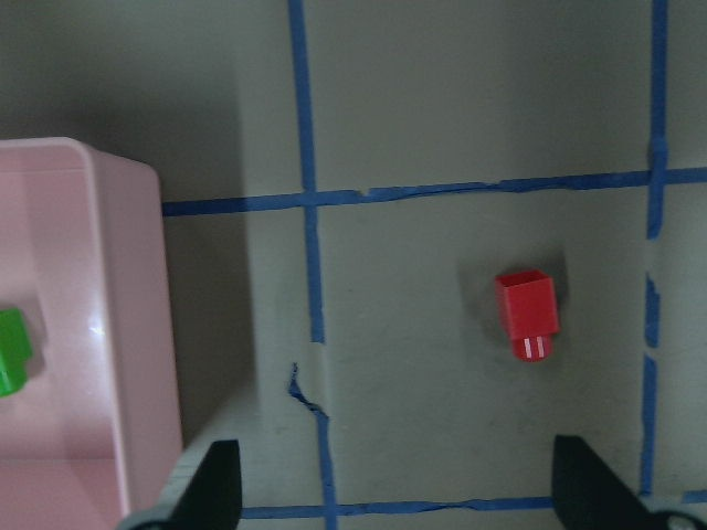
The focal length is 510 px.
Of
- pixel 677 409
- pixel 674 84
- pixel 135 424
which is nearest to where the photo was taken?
pixel 135 424

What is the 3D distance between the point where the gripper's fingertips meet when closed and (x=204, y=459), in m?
0.058

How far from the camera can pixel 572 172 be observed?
13.30 inches

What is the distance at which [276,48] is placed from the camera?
0.331 metres

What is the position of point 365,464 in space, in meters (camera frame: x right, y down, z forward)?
(0.007, 0.146, 0.376)

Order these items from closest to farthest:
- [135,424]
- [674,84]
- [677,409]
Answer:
[135,424] < [674,84] < [677,409]

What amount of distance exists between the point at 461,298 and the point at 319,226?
0.109 meters

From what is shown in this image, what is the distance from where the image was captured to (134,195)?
304 millimetres

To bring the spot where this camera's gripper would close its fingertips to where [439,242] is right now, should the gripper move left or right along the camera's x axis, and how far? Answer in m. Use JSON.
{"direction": "right", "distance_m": 0.045}

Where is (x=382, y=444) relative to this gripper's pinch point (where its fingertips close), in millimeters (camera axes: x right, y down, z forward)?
(8, 73, 213)

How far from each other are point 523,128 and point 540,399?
0.615 ft

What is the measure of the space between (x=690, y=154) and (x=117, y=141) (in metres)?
0.378

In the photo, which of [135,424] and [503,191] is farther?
[503,191]

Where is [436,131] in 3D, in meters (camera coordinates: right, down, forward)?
(0.053, -0.087, 0.336)

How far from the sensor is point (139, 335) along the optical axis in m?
0.304

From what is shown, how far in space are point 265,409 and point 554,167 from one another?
260 mm

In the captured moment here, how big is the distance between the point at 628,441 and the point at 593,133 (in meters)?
0.218

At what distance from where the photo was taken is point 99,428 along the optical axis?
37.4 centimetres

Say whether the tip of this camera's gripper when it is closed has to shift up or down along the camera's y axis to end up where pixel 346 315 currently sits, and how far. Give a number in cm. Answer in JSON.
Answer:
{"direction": "up", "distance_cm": 2.3}

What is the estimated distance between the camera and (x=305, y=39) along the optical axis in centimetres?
32.9

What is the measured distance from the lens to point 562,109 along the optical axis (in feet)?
1.088

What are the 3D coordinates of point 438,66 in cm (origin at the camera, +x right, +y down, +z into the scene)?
(5.3, -12.7, 33.0)

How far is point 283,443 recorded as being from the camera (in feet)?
1.230

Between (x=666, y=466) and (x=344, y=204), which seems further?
(x=666, y=466)

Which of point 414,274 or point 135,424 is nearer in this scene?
point 135,424

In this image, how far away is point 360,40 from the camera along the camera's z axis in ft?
1.078

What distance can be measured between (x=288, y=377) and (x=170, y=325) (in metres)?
0.090
